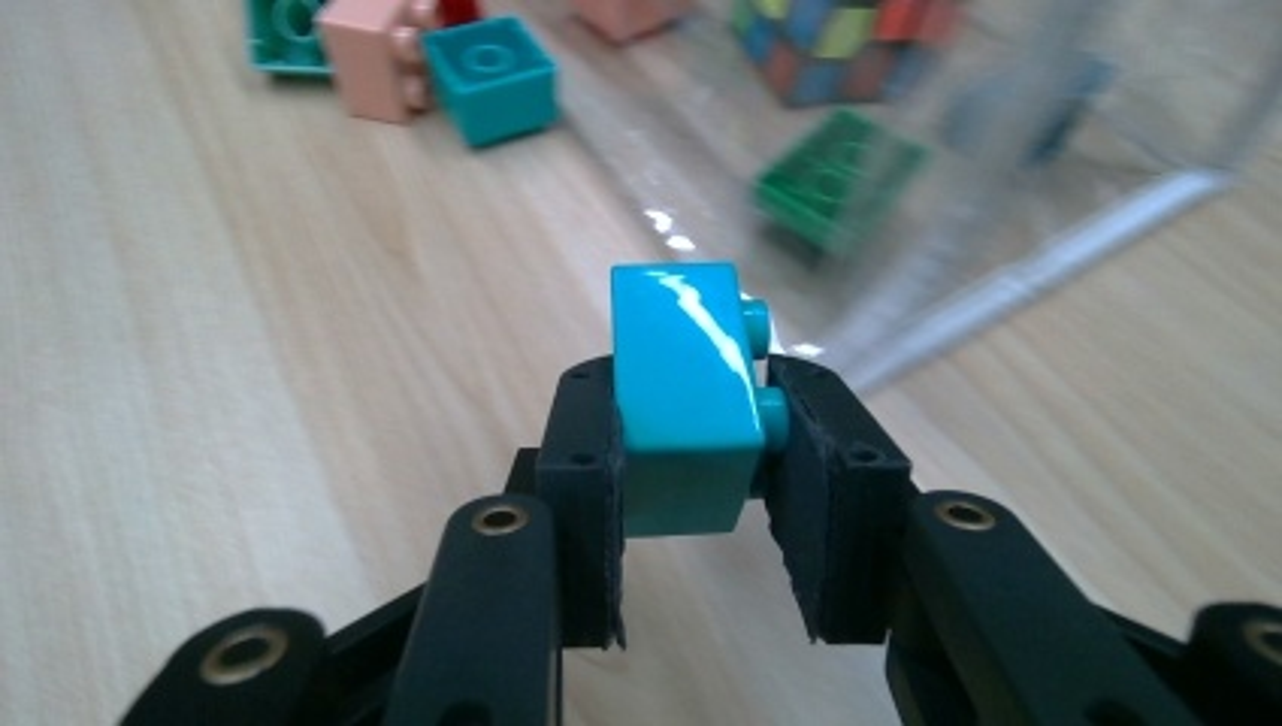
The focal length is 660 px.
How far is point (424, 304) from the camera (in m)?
0.174
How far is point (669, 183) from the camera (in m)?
0.206
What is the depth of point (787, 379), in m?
0.092
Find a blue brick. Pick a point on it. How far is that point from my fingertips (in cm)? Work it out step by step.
Where the fingertips would meet: at (692, 413), depth ≈ 11.2 cm
Blue brick: at (491, 68), depth ≈ 20.3 cm
Forward = object depth - fingertip depth = 20.3 - 11.2 = 9.1 cm
Right of the fingertips ≈ -5.5 cm
Down from the fingertips ≈ -10.0 cm
Total distance = √(forward² + right² + down²) = √(9.1² + (-5.5)² + (-10.0)²) = 14.6 cm
